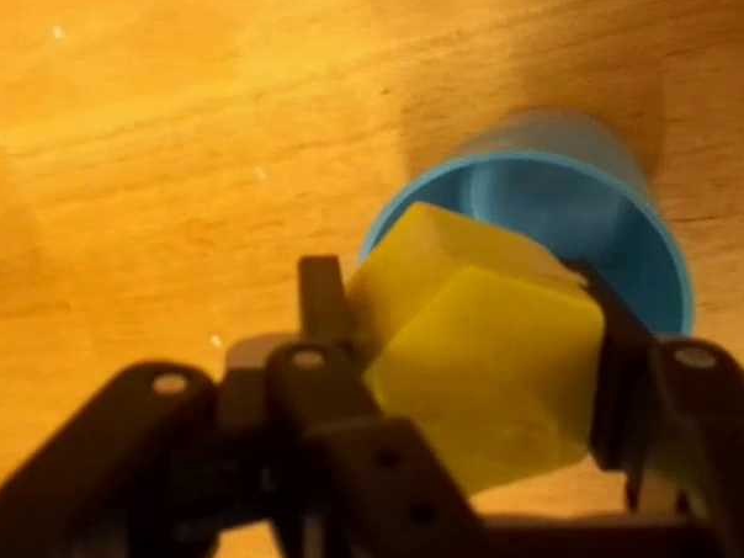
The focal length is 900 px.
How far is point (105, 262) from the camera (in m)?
0.355
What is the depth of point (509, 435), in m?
0.141
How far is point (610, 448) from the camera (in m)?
0.141
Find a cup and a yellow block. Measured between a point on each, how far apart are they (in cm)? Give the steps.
Cup: at (595, 226), depth: about 26.6 cm
Yellow block: at (481, 320), depth: about 13.7 cm
Gap in the image plane: about 6.2 cm
Depth gap = 26.6 - 13.7 = 12.9 cm
Straight-line distance = sqrt(gap in the image plane^2 + depth gap^2) = sqrt(6.2^2 + 12.9^2) = 14.3 cm
